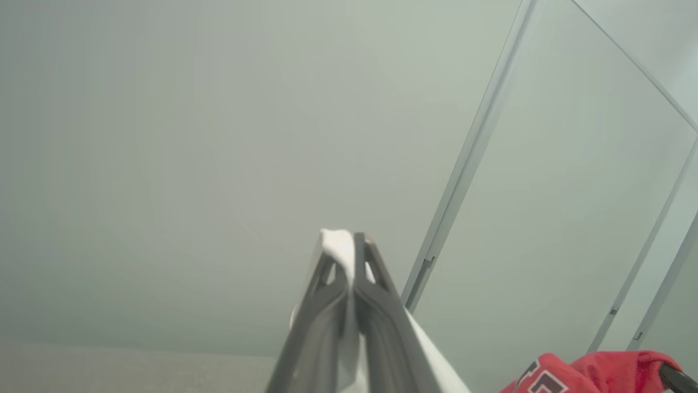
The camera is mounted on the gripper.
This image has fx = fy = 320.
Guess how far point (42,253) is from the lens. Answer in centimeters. About 49.9 cm.
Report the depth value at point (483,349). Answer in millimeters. It's 974 mm away.
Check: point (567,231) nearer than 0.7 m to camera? No.
